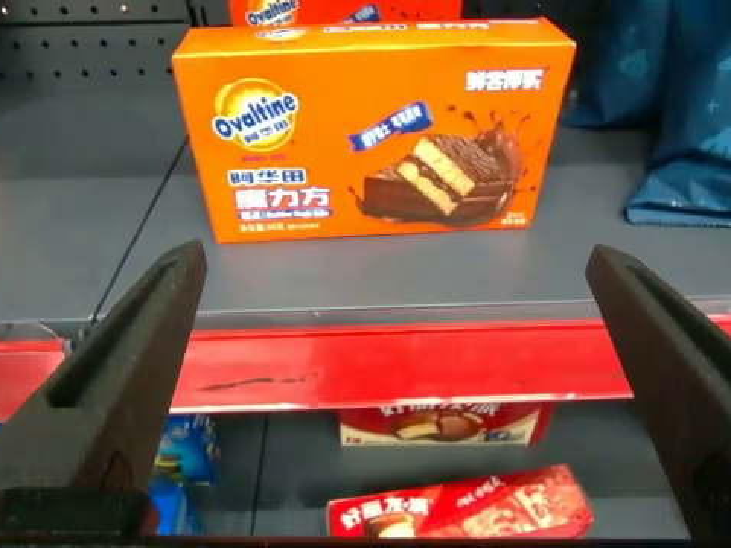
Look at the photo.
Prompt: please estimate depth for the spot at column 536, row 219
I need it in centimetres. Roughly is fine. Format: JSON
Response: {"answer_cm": 27}

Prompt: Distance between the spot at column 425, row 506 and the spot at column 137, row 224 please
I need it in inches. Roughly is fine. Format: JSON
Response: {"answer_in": 14}

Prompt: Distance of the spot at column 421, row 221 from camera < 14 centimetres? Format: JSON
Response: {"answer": false}

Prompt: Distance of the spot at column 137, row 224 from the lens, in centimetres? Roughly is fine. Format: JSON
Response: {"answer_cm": 27}

